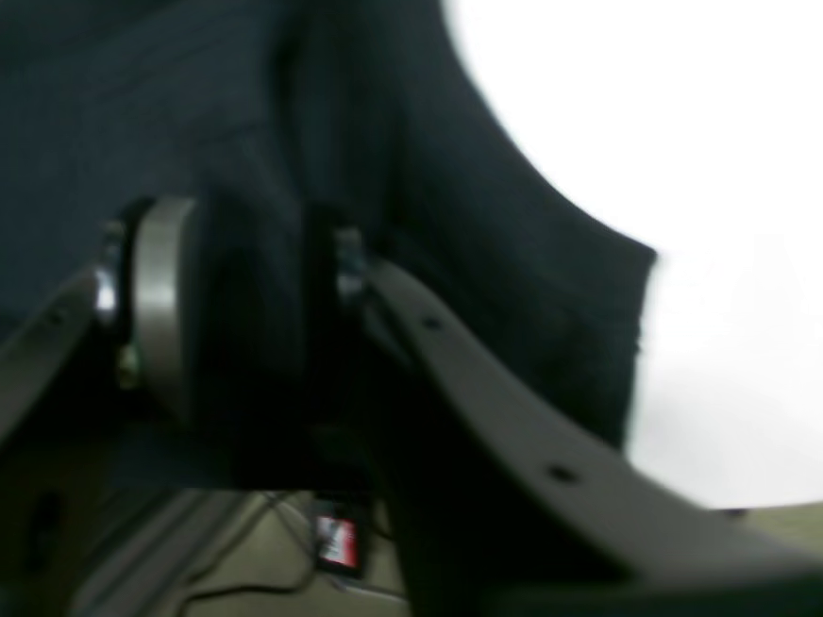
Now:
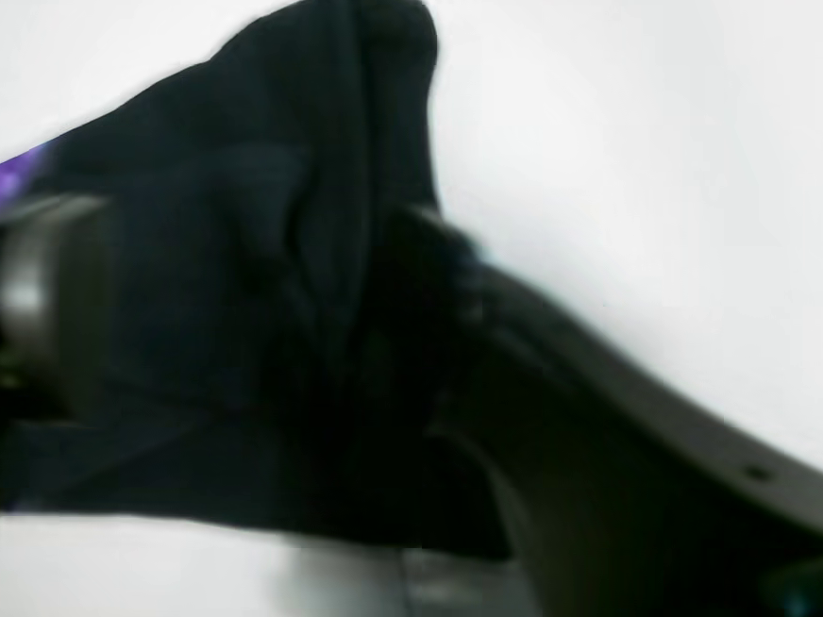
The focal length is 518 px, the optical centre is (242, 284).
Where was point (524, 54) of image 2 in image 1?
out of view
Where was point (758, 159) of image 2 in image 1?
out of view
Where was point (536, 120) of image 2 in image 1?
out of view
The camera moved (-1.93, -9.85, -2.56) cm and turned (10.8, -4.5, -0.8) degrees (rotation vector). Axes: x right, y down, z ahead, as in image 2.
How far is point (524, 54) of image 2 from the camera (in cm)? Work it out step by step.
In image 1: out of view, so can't triangulate
Depth by eye ≈ 20.1 cm
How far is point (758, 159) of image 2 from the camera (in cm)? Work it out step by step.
In image 1: out of view, so can't triangulate
Depth by eye ≈ 16.7 cm
